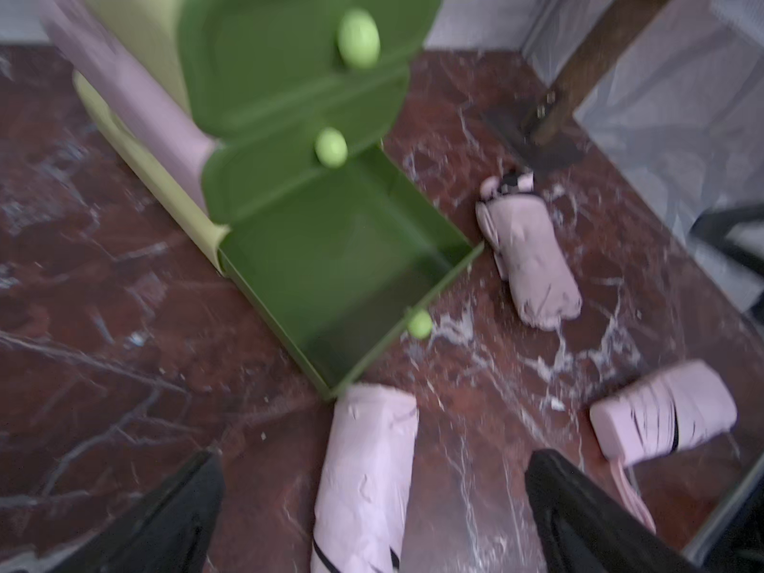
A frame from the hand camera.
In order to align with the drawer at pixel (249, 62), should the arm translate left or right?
left
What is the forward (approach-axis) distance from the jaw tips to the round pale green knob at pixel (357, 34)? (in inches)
5.9in
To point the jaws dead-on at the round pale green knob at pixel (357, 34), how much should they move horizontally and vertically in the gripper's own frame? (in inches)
0.3in left / 4.8in up
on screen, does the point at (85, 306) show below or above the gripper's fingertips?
above
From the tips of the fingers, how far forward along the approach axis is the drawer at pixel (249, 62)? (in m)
0.115m
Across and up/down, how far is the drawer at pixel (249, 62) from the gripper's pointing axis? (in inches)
2.3in left / 4.2in up
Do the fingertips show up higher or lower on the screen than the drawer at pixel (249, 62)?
lower
